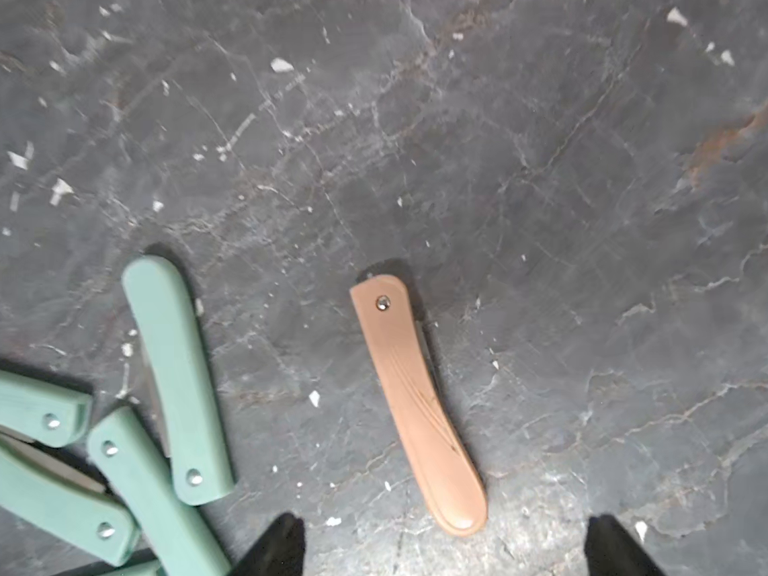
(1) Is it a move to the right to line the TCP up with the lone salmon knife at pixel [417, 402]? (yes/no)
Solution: No
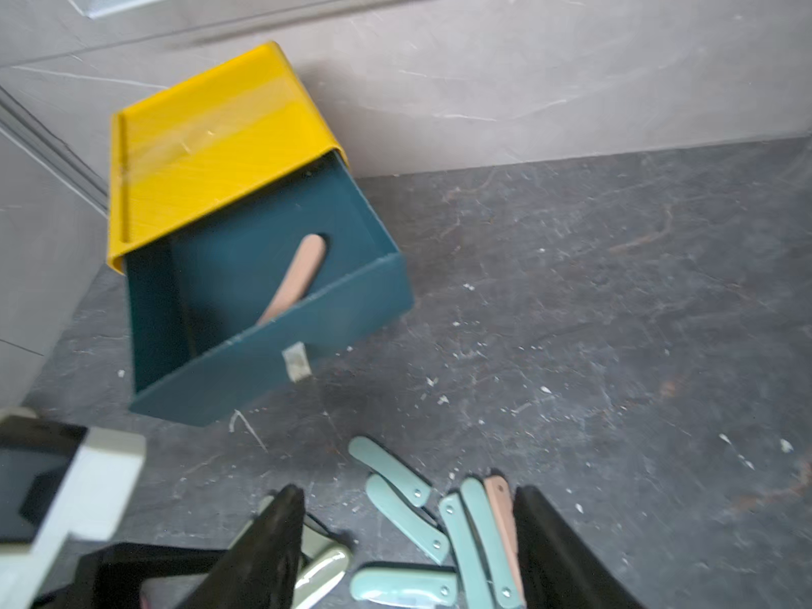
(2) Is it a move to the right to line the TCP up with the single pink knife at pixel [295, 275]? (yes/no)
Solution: No
